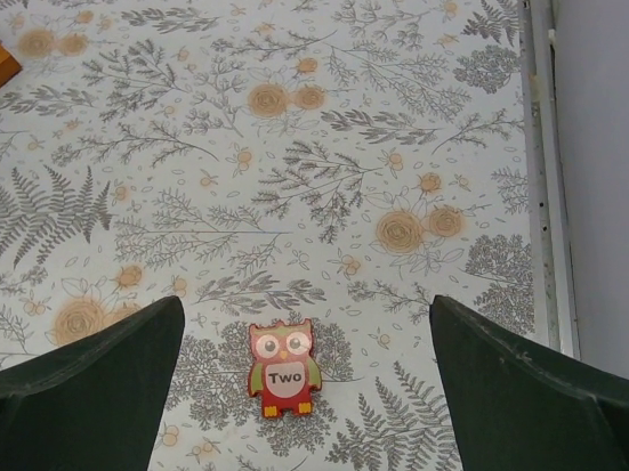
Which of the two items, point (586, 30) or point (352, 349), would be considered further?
point (586, 30)

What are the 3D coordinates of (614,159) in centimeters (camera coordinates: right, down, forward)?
(23.6, -6.0, 35.3)

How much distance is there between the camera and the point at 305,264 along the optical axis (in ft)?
1.241

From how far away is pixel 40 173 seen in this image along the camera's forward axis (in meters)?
0.417

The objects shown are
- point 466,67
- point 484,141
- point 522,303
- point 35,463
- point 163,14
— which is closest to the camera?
point 35,463

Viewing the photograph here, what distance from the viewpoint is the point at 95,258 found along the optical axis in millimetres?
385

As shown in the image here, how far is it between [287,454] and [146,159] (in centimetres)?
28.6

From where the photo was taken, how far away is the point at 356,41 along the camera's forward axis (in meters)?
0.463

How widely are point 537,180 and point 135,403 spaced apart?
39.4cm

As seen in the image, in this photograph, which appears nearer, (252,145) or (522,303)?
(522,303)

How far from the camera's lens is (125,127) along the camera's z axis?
1.419 ft

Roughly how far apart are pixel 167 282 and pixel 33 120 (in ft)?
0.739

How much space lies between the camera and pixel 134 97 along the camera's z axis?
0.445m

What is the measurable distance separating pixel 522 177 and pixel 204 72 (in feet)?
1.052

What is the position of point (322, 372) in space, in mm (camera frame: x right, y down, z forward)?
(6, 107, 346)

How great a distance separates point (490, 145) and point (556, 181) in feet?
0.220

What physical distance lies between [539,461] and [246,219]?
0.336 m

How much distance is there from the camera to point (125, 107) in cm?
44.1

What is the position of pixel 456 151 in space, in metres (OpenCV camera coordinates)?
(0.130, -0.077, 0.414)

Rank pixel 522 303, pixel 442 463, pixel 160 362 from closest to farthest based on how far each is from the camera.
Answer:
pixel 160 362 < pixel 442 463 < pixel 522 303

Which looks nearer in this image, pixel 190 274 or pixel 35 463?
pixel 35 463

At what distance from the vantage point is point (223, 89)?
1.462 feet

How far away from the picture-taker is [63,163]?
42.0 cm
